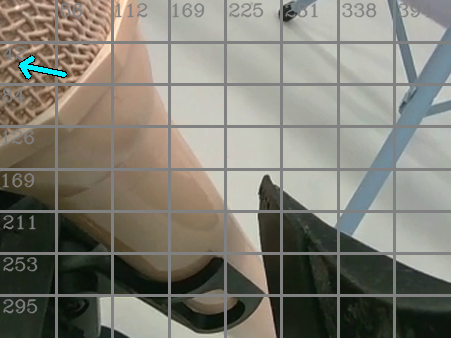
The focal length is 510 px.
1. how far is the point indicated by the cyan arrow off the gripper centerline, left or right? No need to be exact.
Left by 0.02 metres.
